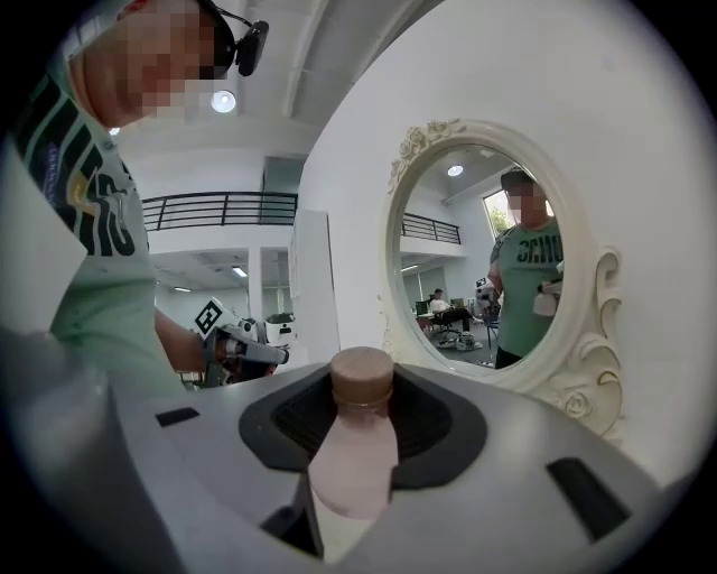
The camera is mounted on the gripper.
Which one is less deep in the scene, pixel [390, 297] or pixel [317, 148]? Pixel [390, 297]
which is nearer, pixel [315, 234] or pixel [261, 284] Pixel [315, 234]
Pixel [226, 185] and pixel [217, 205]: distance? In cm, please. 65 cm
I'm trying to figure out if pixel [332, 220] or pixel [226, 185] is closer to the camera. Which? Pixel [332, 220]
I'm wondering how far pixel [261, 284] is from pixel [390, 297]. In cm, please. 310 cm
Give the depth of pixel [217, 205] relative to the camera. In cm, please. 285 cm
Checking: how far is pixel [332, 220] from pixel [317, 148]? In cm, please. 140 cm
